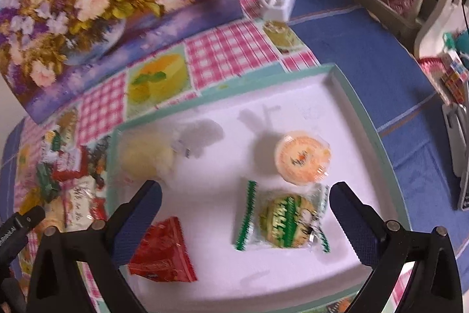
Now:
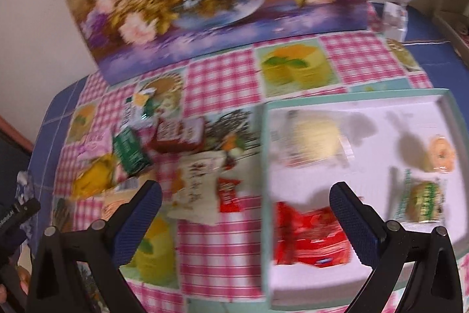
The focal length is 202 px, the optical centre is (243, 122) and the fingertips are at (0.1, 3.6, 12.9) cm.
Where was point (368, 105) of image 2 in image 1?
[217, 107]
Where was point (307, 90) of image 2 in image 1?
[159, 104]
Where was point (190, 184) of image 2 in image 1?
[75, 205]
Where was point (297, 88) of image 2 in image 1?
[151, 103]
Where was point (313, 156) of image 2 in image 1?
[143, 174]
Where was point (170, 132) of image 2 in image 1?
[63, 163]
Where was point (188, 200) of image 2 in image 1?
[76, 219]
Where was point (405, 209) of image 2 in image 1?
[254, 231]
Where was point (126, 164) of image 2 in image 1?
[44, 194]
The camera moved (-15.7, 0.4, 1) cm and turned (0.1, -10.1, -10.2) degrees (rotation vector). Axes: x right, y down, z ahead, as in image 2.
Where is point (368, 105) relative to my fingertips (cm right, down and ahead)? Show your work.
In image 1: (217, 107)
Lens distortion: too large to triangulate
Estimated depth ≈ 23.6 cm
Right of the camera ≈ 17.0 cm
Down from the camera ≈ -2.3 cm
Offset = (right, down, depth) - fingertips = (17.0, -2.3, 23.6) - (0.1, 3.6, 12.9) = (16.9, -5.9, 10.7) cm
Would the fingertips close on that exact spot? no
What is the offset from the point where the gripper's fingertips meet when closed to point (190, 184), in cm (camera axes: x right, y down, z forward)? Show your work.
In image 1: (75, 205)
Lens distortion: too large to triangulate
Estimated depth ≈ 22.7 cm
Right of the camera ≈ -6.3 cm
Down from the camera ≈ 7.3 cm
Offset = (right, down, depth) - fingertips = (-6.3, 7.3, 22.7) - (0.1, 3.6, 12.9) = (-6.4, 3.7, 9.8) cm
Would the fingertips close on that exact spot? no
